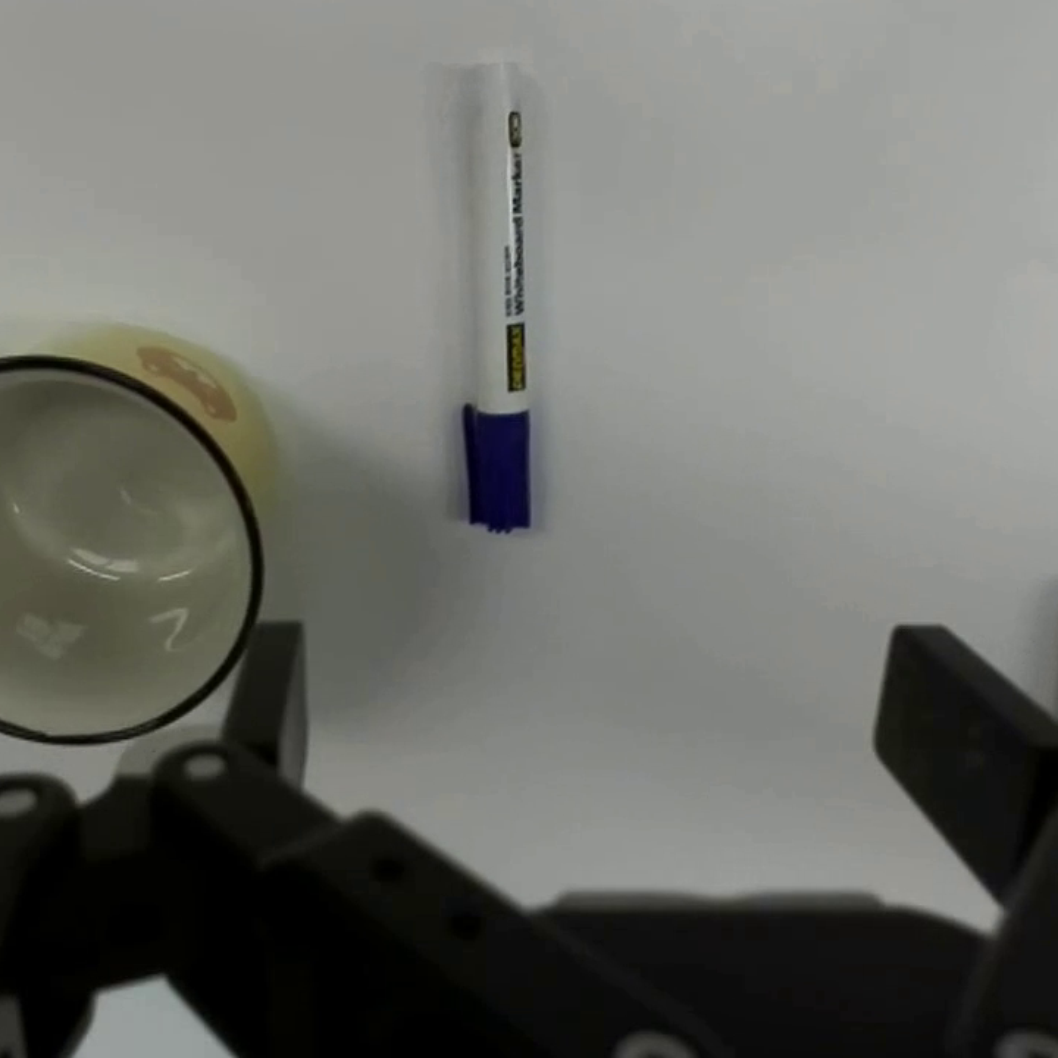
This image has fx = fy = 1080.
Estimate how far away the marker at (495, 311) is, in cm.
30.5
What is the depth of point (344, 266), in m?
0.312
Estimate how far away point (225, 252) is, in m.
0.309
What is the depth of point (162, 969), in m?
0.118
